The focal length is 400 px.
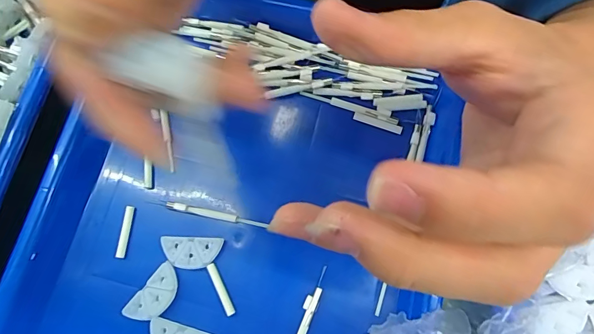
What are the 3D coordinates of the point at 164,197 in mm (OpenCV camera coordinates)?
(-89, 20, 267)

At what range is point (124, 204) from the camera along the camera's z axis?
269mm

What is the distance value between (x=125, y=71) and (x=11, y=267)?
182 millimetres

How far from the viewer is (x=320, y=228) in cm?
10.4

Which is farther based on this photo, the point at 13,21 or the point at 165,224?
the point at 13,21

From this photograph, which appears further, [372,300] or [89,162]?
[89,162]

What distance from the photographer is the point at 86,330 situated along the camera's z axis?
24.3 centimetres

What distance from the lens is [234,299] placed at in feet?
0.811

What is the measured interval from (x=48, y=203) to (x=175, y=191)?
0.075m

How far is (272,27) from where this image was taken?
283 mm

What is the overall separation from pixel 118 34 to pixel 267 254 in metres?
0.166

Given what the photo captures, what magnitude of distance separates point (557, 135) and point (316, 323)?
180 millimetres

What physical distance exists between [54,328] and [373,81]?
0.258 meters

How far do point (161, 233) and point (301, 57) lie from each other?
0.499 ft

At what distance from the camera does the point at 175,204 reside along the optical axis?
25.9cm

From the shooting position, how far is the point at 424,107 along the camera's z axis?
10.68 inches

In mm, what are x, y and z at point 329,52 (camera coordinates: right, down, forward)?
(23, -80, 278)

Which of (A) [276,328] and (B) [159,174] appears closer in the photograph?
(A) [276,328]

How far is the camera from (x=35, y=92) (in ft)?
0.853

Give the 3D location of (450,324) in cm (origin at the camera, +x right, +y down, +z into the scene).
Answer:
(6.5, 6.7, 16.9)

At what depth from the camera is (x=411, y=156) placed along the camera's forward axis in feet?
0.864
